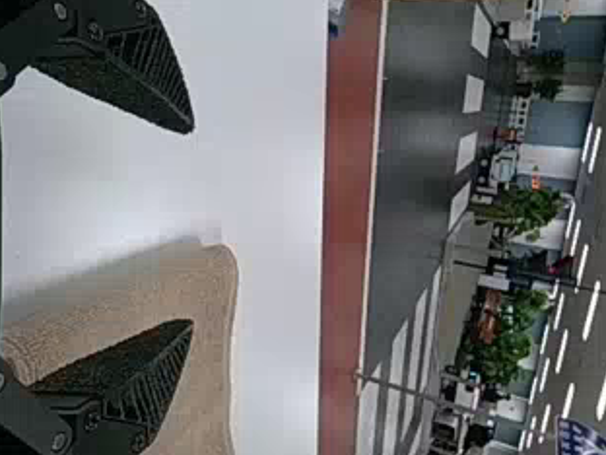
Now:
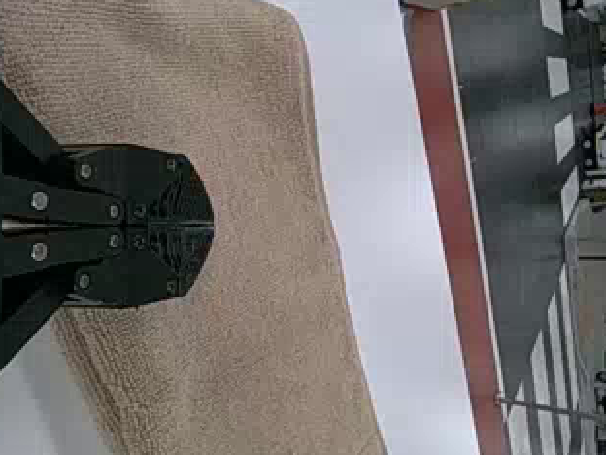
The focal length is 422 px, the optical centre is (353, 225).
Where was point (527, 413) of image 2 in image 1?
[379, 390]
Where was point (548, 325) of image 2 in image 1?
[414, 317]
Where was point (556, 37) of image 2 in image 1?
[480, 59]
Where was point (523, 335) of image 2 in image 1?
[390, 321]
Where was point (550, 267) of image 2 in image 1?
[428, 265]
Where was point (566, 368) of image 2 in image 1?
[421, 357]
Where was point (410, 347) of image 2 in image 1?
[274, 288]
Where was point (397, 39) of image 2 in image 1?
[319, 18]
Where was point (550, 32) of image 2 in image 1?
[476, 52]
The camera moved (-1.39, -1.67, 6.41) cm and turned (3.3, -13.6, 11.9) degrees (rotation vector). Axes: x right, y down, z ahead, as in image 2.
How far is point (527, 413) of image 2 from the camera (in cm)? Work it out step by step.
In image 1: (379, 390)
Lens distortion: small
Corrected for the turn = (379, 390) rotated by (-3.3, 13.6, -11.9) degrees = (524, 408)
Parallax in y = 408 - 413 = -5 px, too small to triangulate
Depth by eye: about 398.3 cm
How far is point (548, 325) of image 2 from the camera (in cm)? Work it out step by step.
In image 1: (414, 317)
Lens distortion: small
Corrected for the turn = (414, 317) rotated by (-3.3, 13.6, -11.9) degrees = (546, 323)
Parallax in x = 546 - 548 = -2 px, too small to triangulate
Depth by eye: about 494.9 cm
